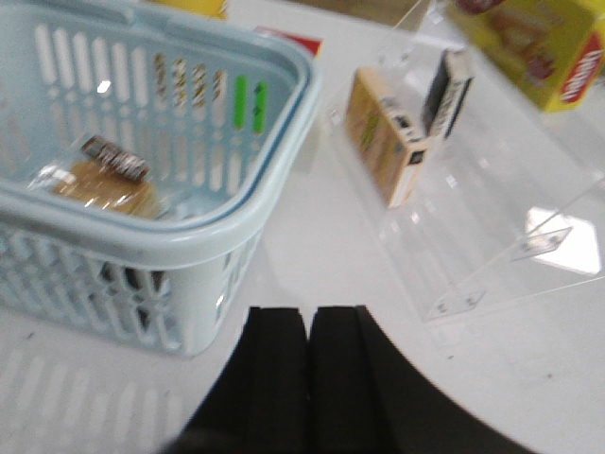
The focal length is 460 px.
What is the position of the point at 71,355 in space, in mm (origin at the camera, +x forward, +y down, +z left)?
(380, 112, 185)

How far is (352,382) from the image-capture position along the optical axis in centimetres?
8.5

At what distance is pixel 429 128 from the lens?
50.0 cm

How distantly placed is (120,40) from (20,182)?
192 millimetres

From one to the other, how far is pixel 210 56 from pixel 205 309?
0.208 meters

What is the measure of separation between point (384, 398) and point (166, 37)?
38.8 cm

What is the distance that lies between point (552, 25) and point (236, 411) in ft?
1.427

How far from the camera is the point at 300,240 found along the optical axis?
1.602 feet

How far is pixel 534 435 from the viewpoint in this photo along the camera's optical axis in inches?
14.71

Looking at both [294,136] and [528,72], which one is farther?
[528,72]

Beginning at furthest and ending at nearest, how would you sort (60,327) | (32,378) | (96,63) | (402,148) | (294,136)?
1. (402,148)
2. (96,63)
3. (60,327)
4. (32,378)
5. (294,136)

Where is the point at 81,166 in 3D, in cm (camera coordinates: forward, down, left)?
(43.6, -4.6, 20.3)

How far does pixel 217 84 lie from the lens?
410 mm

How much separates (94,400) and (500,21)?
1.600 feet

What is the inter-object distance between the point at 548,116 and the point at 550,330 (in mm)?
199

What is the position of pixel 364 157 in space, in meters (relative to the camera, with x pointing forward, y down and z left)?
(0.565, -0.071, -0.079)

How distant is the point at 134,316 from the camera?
0.338 m

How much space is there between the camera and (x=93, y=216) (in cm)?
23.8

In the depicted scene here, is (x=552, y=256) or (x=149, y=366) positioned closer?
(x=149, y=366)

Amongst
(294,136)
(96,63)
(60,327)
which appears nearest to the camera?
(294,136)

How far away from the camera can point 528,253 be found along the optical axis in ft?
1.302

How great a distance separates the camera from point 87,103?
0.458 metres

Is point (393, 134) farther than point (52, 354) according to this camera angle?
Yes
